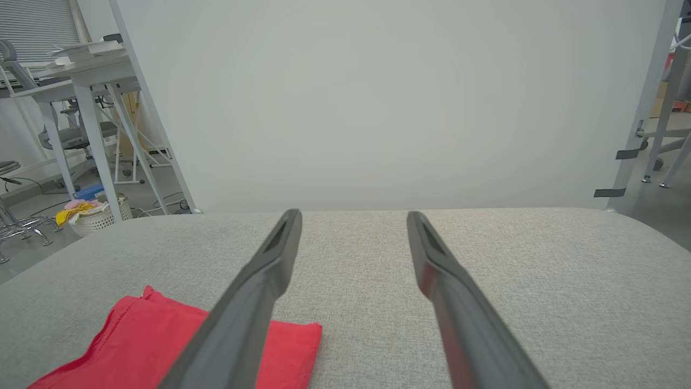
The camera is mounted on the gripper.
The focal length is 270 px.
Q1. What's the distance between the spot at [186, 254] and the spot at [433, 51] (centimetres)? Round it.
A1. 59 centimetres

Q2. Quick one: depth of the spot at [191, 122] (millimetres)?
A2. 742 millimetres

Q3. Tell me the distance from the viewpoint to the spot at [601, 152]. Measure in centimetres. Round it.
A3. 55 centimetres

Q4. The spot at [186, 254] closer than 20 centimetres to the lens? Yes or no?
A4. No

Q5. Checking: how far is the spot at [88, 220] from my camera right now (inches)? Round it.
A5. 49 inches

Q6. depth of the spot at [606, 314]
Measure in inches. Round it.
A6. 9 inches

